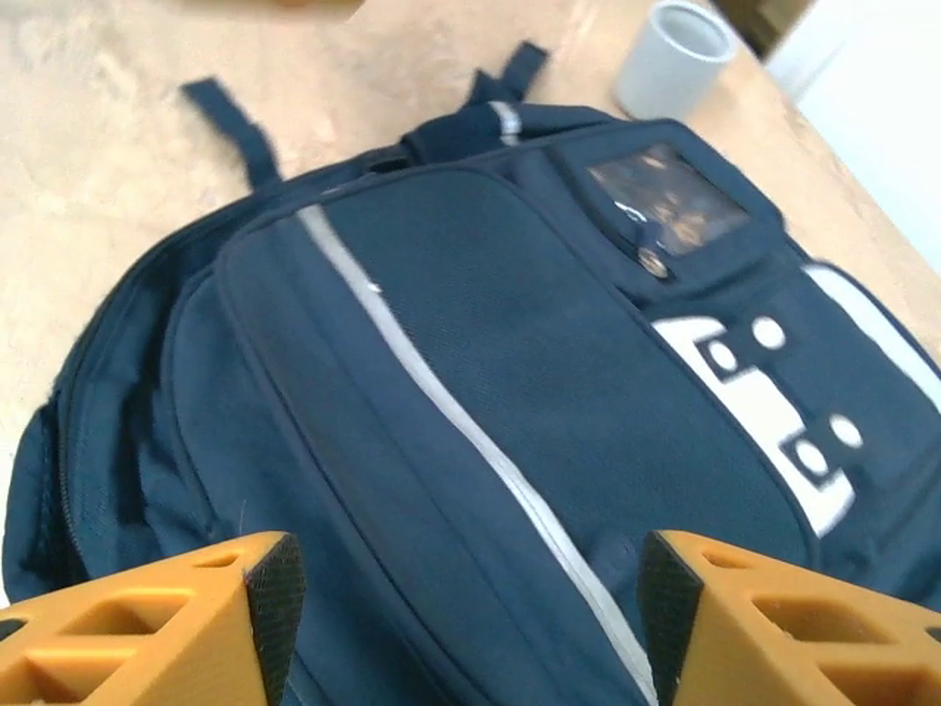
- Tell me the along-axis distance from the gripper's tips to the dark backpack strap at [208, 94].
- 36.2 centimetres.
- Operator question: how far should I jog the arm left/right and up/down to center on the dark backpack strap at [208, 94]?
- 18.5 centimetres left; 6.0 centimetres up.
